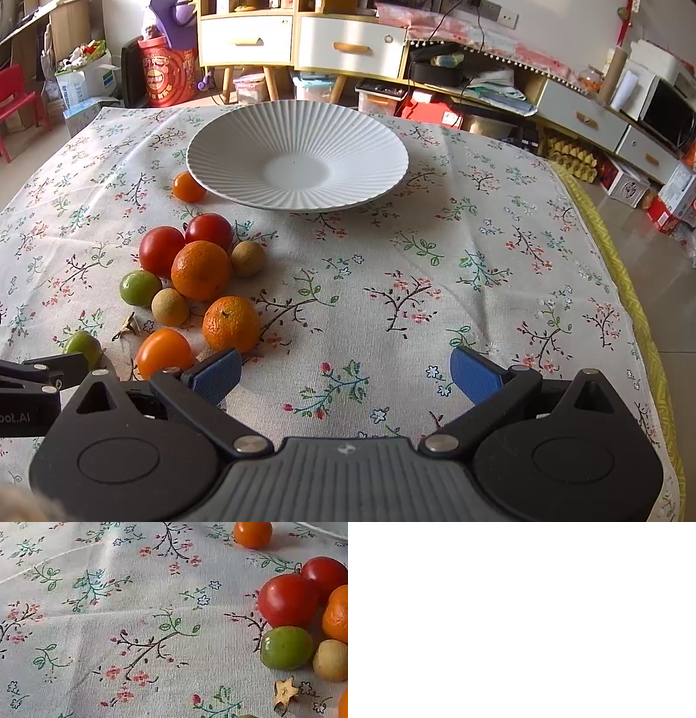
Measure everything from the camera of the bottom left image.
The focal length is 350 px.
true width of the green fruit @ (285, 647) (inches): 1.3
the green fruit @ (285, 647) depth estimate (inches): 7.8
